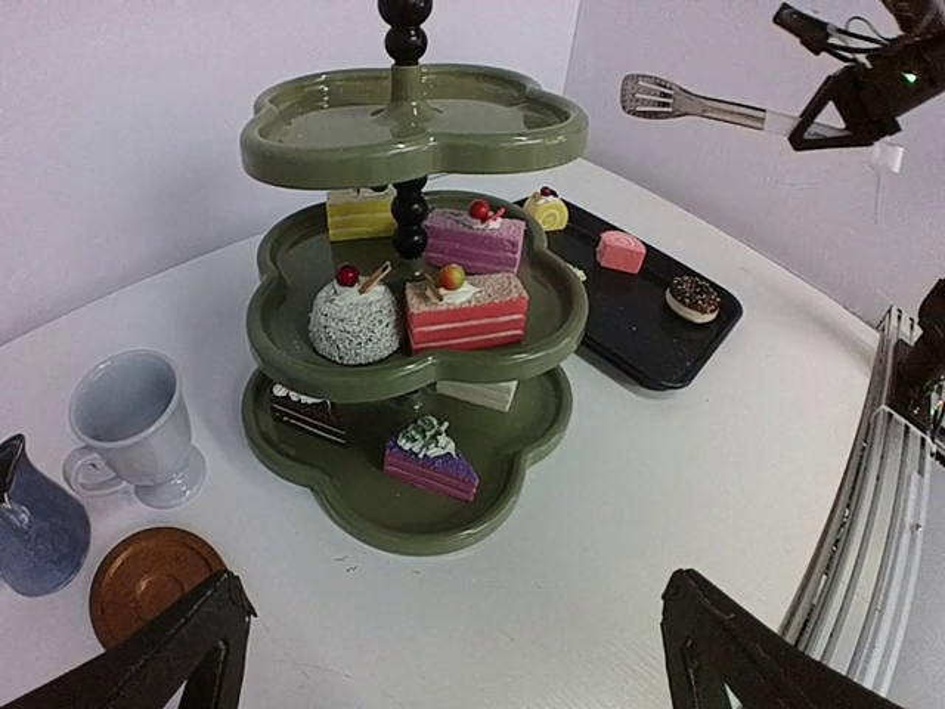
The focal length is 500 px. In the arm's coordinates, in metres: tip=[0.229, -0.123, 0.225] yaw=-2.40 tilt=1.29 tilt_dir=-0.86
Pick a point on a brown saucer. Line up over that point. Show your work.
Brown saucer: at (149, 572)
Going straight down, the gripper lands: below the image
Gap right in the image ≈ -0.195 m
Gap up in the image ≈ 0.070 m
Image right, in the arm's axes = (cos(yaw), sin(yaw)) = (cos(-2.40), sin(-2.40)) = (-0.737, -0.675)
Image up, in the arm's axes = (-sin(yaw), cos(yaw)) = (0.675, -0.737)
Move = gap right * image right + gap up * image up = -0.195 * (-0.737, -0.675) + 0.070 * (0.675, -0.737) = (0.191, 0.080) m
Goal = tip + move = (0.229, -0.123) + (0.191, 0.080) = (0.420, -0.043) m
Length of the move = sqrt(0.191^2 + 0.080^2) = 0.207 m
Lined up to begin with (within 0.02 m)? 0.207 >= 0.02, so no
